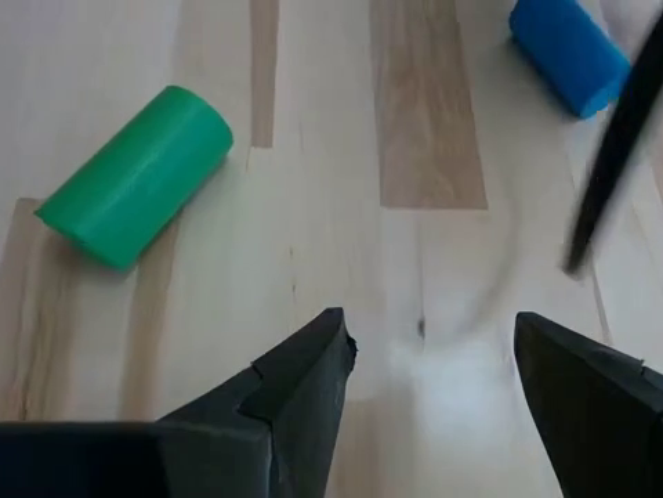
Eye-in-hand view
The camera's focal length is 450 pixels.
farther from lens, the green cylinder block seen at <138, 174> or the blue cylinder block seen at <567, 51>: the blue cylinder block
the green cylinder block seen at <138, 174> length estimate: 6 centimetres
